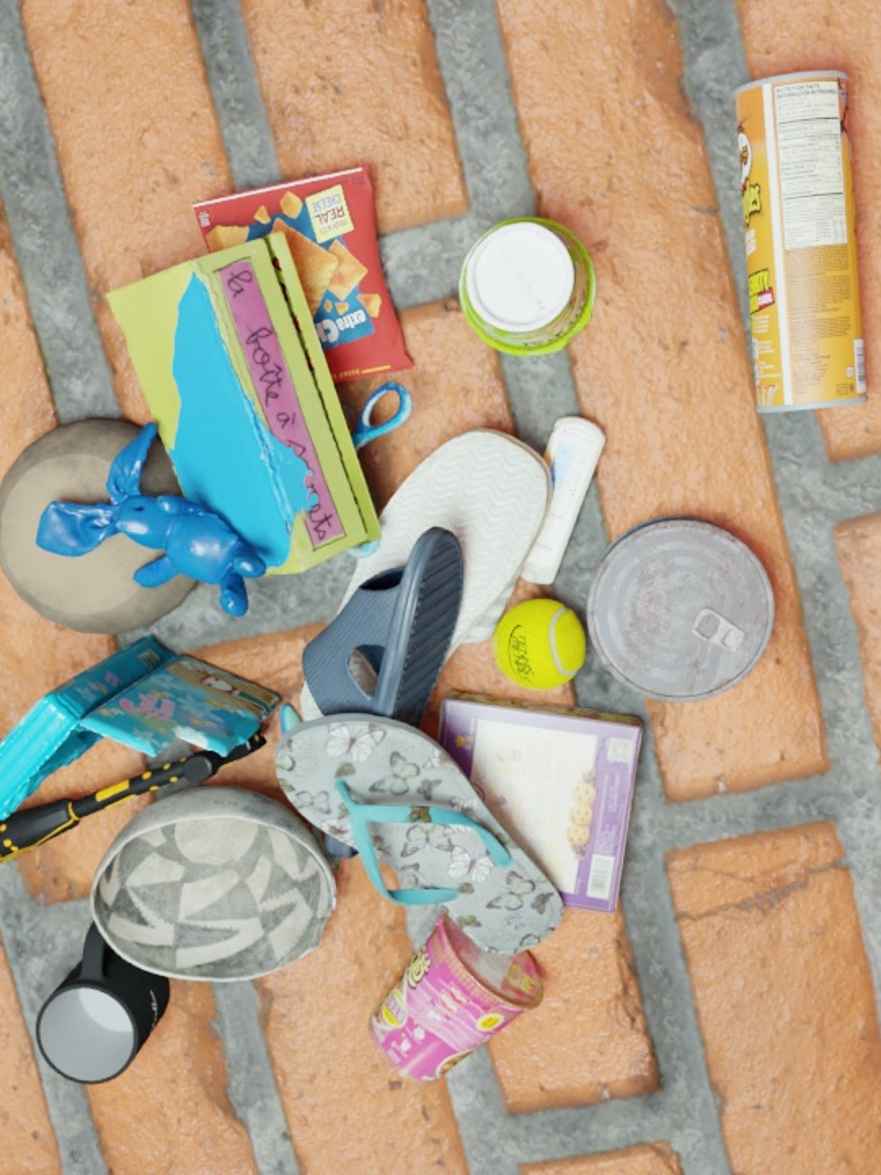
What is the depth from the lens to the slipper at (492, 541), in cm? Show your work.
Edge pixels: (538, 454), (435, 658)
Actual size across the view ≈ 16.6 cm
Apparent size = √((538 − 435)² + (658 − 454)²) = 229 px
Focal length ≈ 1500 px
Depth = focal length × actual size ÷ apparent size = 1500 × 16.6 ÷ 229 = 108.7 cm
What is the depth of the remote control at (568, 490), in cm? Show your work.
Edge pixels: (584, 417), (529, 583)
Actual size across the view ≈ 12.7 cm
Apparent size = √((584 − 529)² + (583 − 417)²) = 175 px
Depth = focal length × actual size ÷ apparent size = 1500 × 12.7 ÷ 175 = 108.9 cm
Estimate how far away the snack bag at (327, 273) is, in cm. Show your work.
Edge pixels: (294, 180), (340, 381)
Actual size across the view ≈ 14.7 cm
Apparent size = √((340 − 294)² + (381 − 180)²) = 206 px
Depth = focal length × actual size ÷ apparent size = 1500 × 14.7 ÷ 206 = 107.0 cm
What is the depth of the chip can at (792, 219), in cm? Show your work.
Edge pixels: (790, 74), (812, 408)
Actual size across the view ≈ 22.6 cm
Apparent size = √((812 − 790)² + (408 − 74)²) = 335 px
Depth = focal length × actual size ÷ apparent size = 1500 × 22.6 ÷ 335 = 101.2 cm
